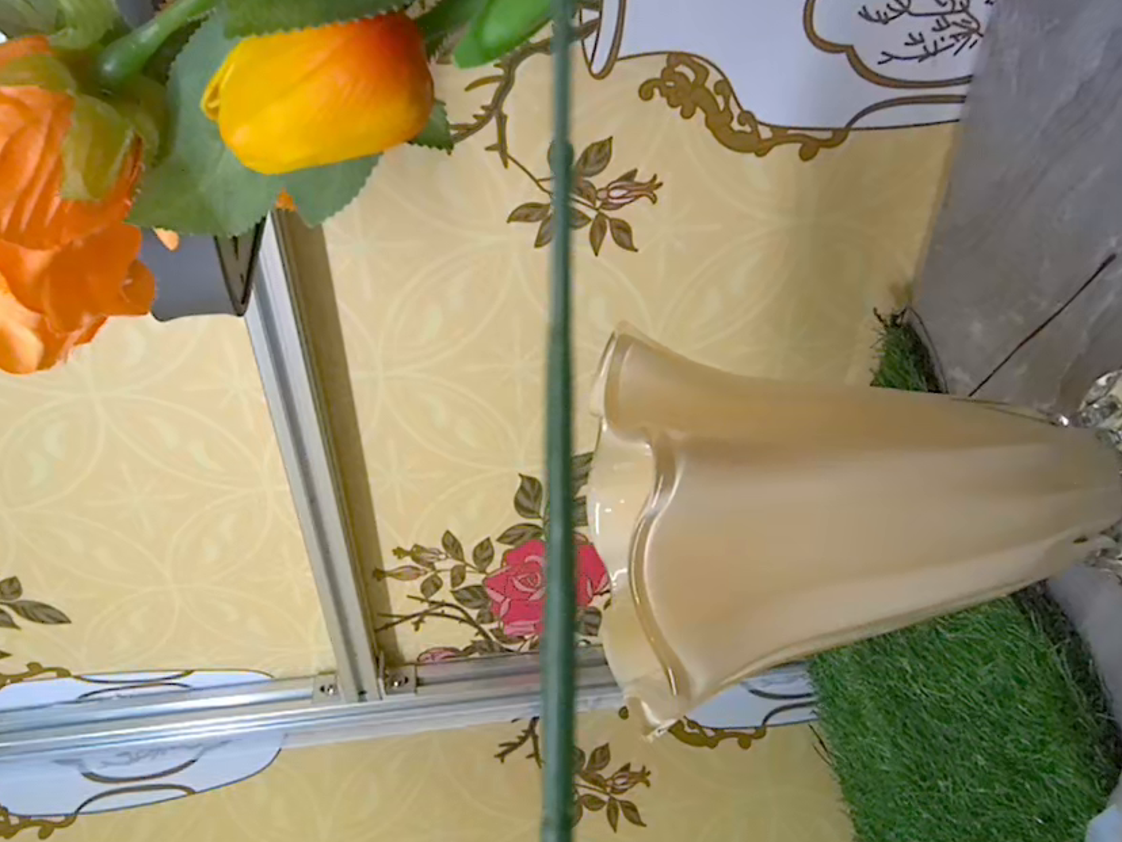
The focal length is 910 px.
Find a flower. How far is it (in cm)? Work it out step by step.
Position in the image: (321, 95)
Opposite edges: (209, 117), (430, 71)
Apparent size = sqrt((430 - 209)**2 + (117 - 71)**2) = 226 px
True size ~ 4.4 cm
Distance from the camera = focal length * true size / apparent size = 910 * 4.4 / 226 = 17.7 cm
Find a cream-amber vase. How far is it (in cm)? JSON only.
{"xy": [800, 519], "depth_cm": 30.8}
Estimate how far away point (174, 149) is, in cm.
21.6
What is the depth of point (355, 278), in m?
0.570
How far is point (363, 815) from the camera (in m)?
0.770
